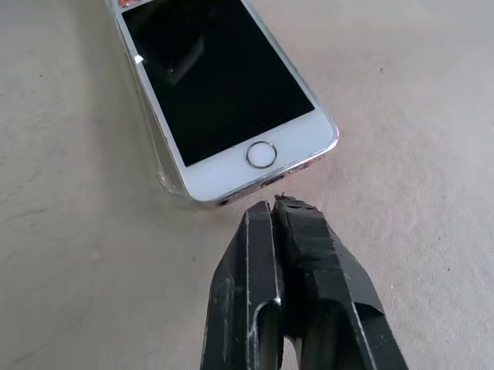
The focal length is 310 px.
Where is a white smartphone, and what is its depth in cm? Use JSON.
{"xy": [241, 121], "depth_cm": 11.2}
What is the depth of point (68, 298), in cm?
9.9
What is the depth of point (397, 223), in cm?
11.2
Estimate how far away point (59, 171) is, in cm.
11.6
